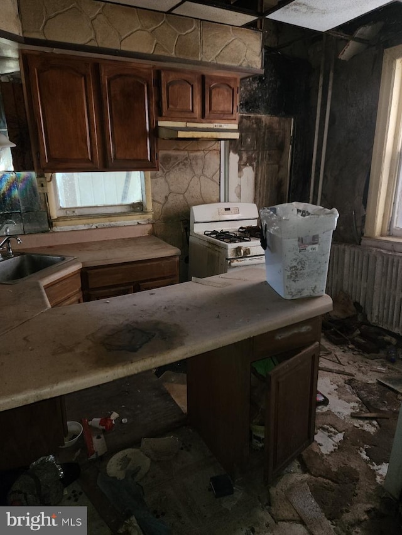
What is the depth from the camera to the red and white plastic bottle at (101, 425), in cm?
211.3
